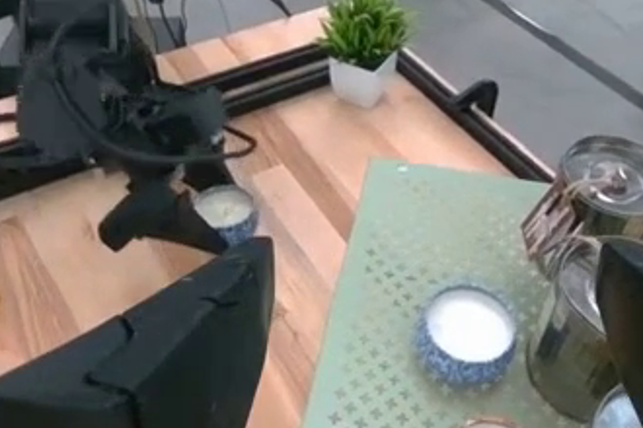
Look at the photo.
Exceeds 40 mm in width: the blue-patterned candle seen at (466,327)?

yes

How far off is the blue-patterned candle seen at (466,327) from whoever took this picture? (Unit: millimeters) Number only.

387

